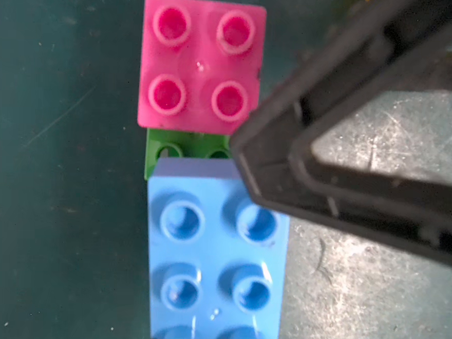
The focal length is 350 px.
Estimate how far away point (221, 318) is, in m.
0.085
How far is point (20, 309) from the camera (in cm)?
15.2
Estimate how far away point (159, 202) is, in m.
0.078
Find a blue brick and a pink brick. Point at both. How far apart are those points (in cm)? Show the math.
Blue brick: pixel (217, 238), depth ≈ 8.0 cm
Pink brick: pixel (203, 37), depth ≈ 8.2 cm
Offset in the image plane ≈ 4.4 cm
Depth offset = 8.2 - 8.0 = 0.2 cm
Straight-line distance = √(offset in the image plane² + depth offset²) = √(4.4² + 0.2²) = 4.4 cm
